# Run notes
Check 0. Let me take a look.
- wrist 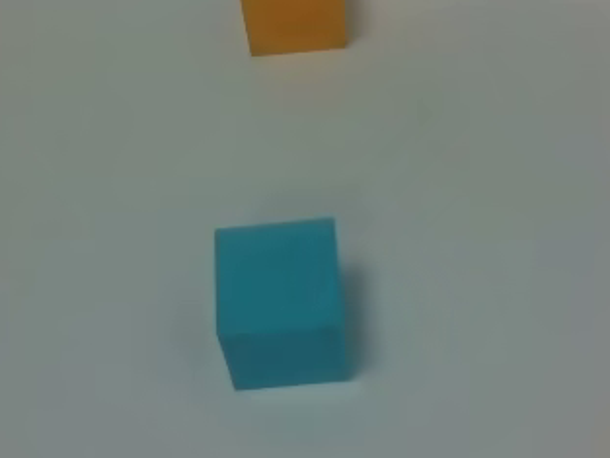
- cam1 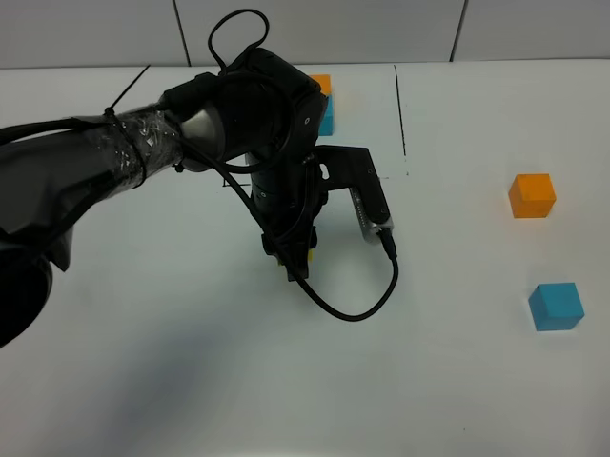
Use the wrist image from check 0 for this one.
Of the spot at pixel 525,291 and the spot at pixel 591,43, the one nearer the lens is the spot at pixel 525,291.
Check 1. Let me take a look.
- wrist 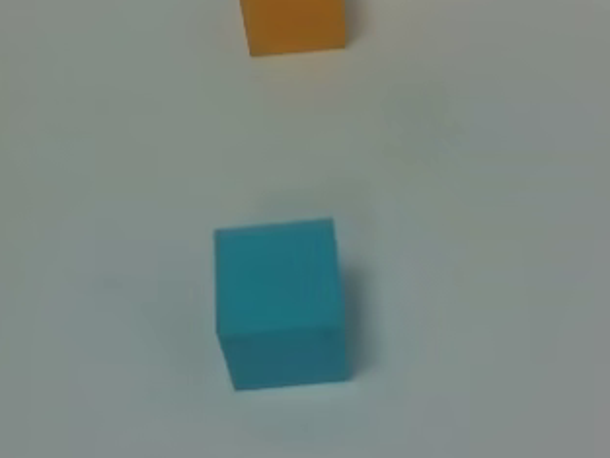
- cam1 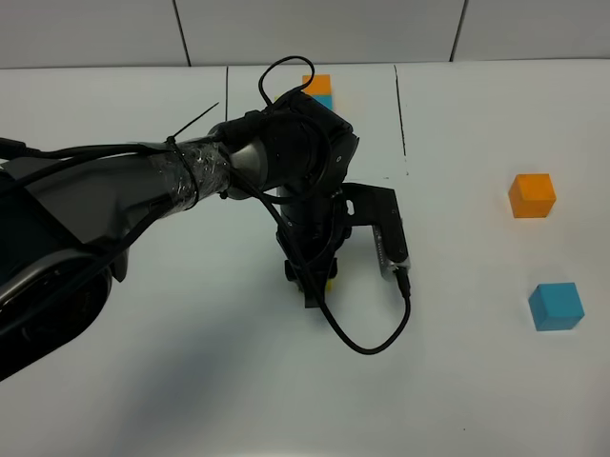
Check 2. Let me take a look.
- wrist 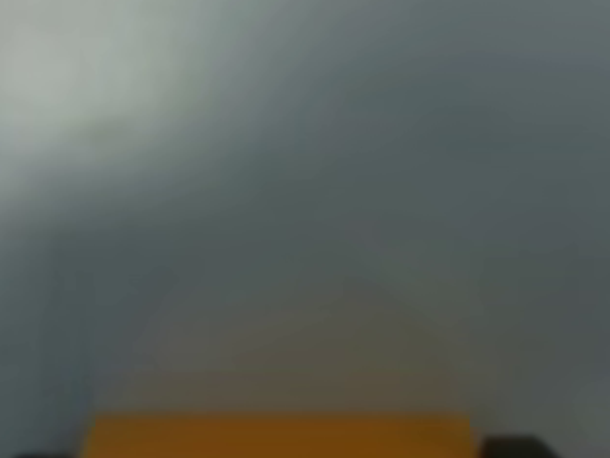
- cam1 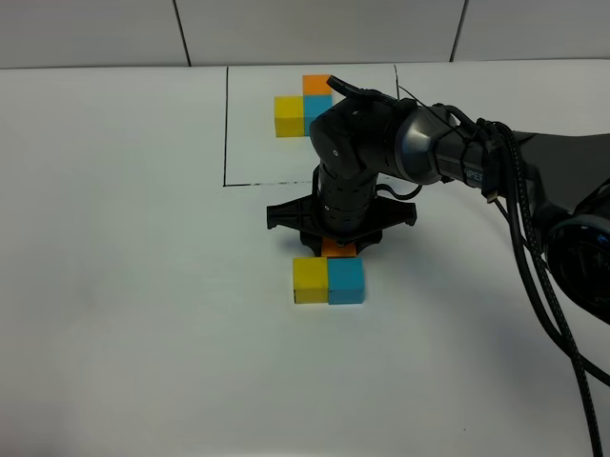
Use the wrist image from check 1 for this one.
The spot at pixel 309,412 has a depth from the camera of 39.0 centimetres.
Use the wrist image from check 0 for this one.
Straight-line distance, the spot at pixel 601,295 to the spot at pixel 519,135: 7.6 centimetres.
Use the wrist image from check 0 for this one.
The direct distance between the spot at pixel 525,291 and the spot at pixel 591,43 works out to 12.3 centimetres.
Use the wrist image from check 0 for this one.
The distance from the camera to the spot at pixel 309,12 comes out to 47.0 centimetres.
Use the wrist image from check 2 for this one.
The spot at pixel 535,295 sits 14.4 centimetres from the camera.
